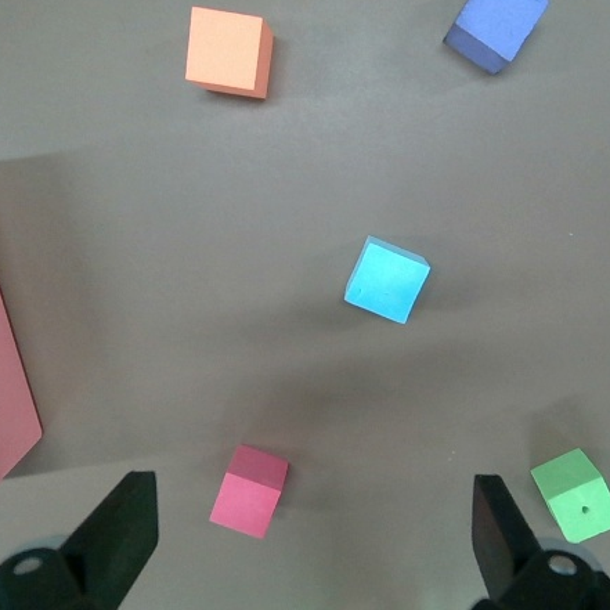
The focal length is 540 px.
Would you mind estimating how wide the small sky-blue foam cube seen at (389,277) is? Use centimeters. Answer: Looks like 6.2 cm.
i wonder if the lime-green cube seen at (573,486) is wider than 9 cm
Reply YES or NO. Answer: NO.
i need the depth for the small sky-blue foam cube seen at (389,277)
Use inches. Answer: Looks like 19.4 in.
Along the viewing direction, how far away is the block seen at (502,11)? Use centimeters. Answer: Roughly 44.6 cm.
